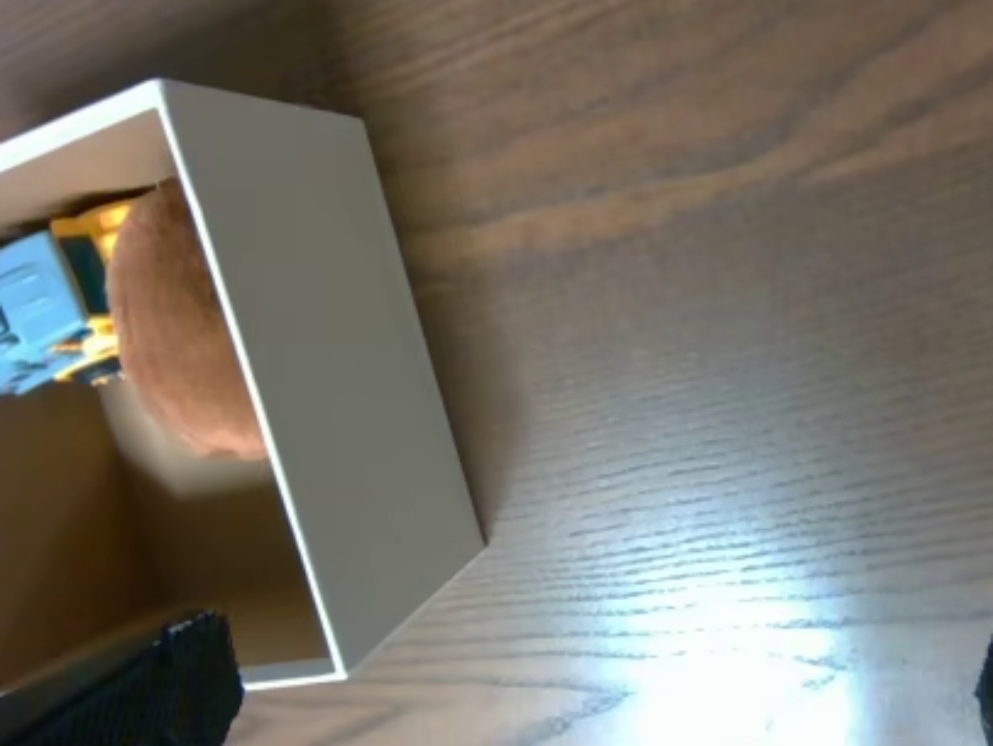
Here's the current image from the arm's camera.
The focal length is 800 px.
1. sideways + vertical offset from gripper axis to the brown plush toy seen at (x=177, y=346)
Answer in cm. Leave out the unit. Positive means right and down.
[-14.1, 2.4]
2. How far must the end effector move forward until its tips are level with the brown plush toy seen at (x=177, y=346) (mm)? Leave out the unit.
171
